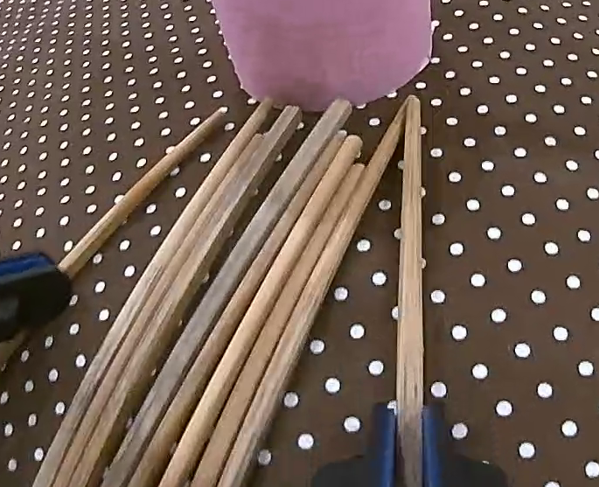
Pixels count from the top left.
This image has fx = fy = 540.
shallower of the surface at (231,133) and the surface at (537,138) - the surface at (537,138)
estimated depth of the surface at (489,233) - 0.151 meters
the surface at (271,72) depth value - 0.188 meters
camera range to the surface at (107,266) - 0.177 meters
